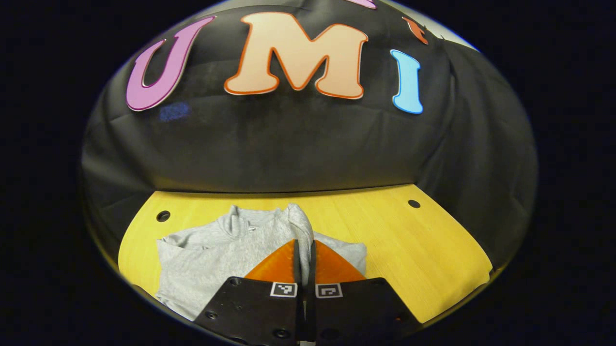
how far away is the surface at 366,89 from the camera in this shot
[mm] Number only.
332

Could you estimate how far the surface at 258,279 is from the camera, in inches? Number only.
2.8

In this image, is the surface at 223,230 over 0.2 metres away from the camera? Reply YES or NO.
YES

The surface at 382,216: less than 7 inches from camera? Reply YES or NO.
NO

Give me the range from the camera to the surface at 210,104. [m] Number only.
0.282

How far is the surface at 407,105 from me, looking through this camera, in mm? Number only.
369

